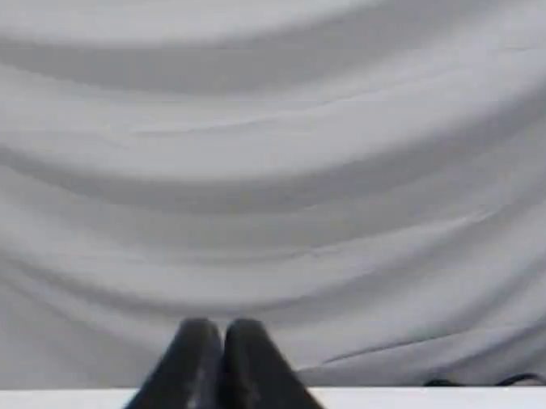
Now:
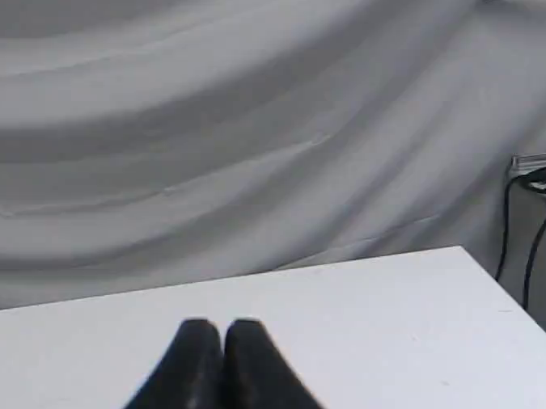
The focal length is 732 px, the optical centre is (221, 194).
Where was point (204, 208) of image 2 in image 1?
[349, 273]
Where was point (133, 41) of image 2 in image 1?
[295, 105]
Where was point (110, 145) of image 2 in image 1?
[262, 202]
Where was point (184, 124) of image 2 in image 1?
[337, 189]
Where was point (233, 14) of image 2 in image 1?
[399, 86]
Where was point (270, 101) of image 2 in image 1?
[429, 174]
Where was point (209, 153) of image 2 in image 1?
[359, 219]
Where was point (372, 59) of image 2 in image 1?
[544, 140]
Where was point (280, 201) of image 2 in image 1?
[429, 274]
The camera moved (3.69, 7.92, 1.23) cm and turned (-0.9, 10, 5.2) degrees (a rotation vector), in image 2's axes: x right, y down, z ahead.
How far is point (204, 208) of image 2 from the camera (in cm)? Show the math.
Same point in image 1: (349, 273)
Lens distortion: small
With the camera's turn undone = (349, 273) rotated by (0.9, -10, -5.2) degrees = (226, 254)
Parallax in y = 254 - 208 = 46 px
Pixels from centre = 254 - 194 = 60 px
Depth = (focal length × move down - pixels from centre × move ahead) / parallax = (732 × 7.92 - 60 × 1.23) / 46 = (5797.44 - 73.8) / 46 = 5723.64 / 46 = 124.4 cm
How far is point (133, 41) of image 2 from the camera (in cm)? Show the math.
Same point in image 1: (295, 105)
Lens distortion: small
With the camera's turn undone = (295, 105) rotated by (0.9, -10, -5.2) degrees = (158, 93)
Parallax in y = 93 - 41 = 52 px
Pixels from centre = 93 - 194 = -101 px
Depth = (focal length × move down - pixels from centre × move ahead) / parallax = (732 × 7.92 - (-101) × 1.23) / 52 = (5797.44 - (-124.23)) / 52 = 5921.67 / 52 = 113.9 cm
